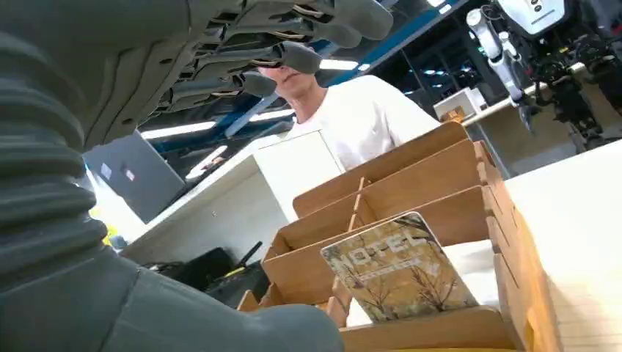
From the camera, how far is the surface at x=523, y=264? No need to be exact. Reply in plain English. From the lens, the surface at x=523, y=264 is about 18 cm away.
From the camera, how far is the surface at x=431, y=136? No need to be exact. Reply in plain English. From the lens, the surface at x=431, y=136 is about 25 cm away.
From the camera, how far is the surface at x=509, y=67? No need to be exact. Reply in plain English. From the lens, the surface at x=509, y=67 is about 186 cm away.
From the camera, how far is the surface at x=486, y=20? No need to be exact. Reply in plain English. From the lens, the surface at x=486, y=20 is about 190 cm away.
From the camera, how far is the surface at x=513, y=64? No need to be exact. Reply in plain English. From the lens, the surface at x=513, y=64 is about 186 cm away.
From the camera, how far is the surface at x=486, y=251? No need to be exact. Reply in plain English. From the lens, the surface at x=486, y=251 is about 17 cm away.
